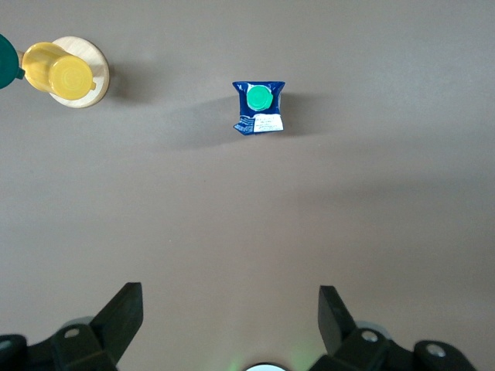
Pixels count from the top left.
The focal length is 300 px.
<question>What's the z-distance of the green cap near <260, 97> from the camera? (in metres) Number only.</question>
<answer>0.391</answer>
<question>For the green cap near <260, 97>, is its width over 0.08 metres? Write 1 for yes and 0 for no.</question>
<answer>0</answer>
